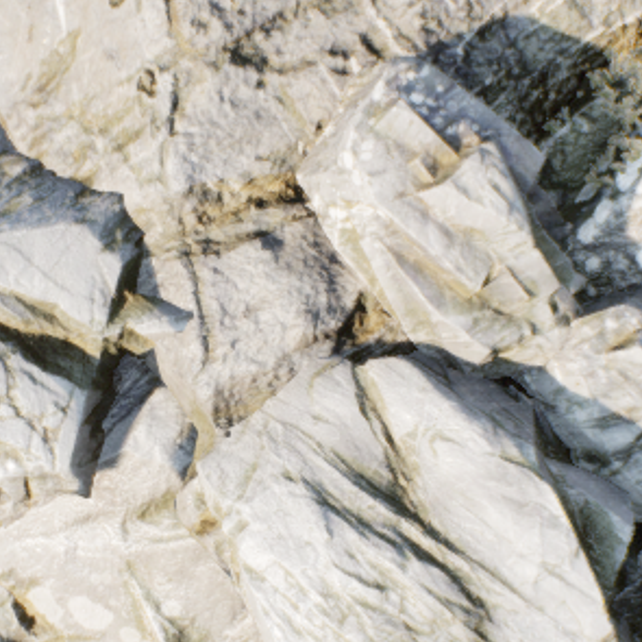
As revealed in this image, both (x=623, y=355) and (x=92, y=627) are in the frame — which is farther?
(x=92, y=627)

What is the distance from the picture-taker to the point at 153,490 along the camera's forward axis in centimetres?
1104

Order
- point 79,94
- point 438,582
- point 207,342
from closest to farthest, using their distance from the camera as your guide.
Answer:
point 438,582, point 207,342, point 79,94

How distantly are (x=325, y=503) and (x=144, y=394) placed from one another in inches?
140

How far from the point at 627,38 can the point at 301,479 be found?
7413 millimetres

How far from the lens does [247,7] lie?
11.2 metres

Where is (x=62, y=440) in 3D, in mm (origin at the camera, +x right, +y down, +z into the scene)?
(-4147, 1903, 10492)

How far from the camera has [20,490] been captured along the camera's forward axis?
35.9 feet

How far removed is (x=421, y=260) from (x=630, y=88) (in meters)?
3.70

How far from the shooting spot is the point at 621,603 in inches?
385

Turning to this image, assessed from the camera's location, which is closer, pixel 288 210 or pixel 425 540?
pixel 425 540

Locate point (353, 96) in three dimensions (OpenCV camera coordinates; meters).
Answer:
(0.35, -3.13, 10.89)

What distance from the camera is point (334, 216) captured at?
410 inches

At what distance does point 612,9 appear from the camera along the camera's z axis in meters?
11.0

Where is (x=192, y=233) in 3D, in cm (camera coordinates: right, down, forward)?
(-206, -133, 1107)

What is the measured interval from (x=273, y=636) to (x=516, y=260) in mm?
6165

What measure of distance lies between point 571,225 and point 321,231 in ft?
11.2

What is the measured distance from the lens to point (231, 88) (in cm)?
1107

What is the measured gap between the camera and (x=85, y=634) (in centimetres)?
1089

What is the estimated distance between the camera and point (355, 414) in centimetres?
1044

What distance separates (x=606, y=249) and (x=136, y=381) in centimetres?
714

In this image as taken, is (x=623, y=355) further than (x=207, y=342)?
No

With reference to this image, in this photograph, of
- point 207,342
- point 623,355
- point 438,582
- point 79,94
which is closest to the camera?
point 438,582
